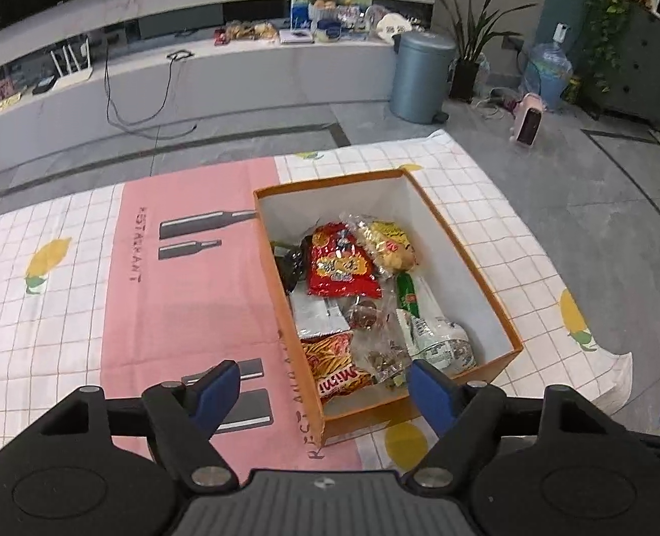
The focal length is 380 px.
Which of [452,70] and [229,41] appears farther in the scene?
[452,70]

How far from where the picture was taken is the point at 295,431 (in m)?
0.381

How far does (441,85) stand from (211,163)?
3.343 ft

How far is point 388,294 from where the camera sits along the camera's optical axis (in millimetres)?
478

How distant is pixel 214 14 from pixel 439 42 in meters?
1.016

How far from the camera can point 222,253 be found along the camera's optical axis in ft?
1.746

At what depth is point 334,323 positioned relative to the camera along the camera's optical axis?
0.427 meters

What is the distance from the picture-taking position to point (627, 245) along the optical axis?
1211 mm

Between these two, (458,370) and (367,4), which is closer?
(458,370)

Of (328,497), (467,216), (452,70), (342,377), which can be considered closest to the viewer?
(328,497)

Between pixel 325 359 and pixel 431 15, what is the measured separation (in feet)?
6.434

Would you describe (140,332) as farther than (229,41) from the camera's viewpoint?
No

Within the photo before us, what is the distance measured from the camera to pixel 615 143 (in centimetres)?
181.7

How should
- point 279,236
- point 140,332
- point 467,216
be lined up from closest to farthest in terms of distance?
point 140,332
point 279,236
point 467,216

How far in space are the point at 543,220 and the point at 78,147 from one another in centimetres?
201.4

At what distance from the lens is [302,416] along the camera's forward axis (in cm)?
38.9

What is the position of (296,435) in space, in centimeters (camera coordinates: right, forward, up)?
(-3.5, 37.8, -18.0)

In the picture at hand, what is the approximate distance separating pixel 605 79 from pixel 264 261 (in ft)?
8.530

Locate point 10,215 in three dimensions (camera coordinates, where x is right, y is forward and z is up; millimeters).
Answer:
(-657, 569, 114)

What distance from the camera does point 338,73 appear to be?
152.9 cm

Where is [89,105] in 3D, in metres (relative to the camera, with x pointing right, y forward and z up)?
(-1.033, 1.288, 0.715)

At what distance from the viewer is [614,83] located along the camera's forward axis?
1765 millimetres

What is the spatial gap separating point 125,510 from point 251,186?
619mm
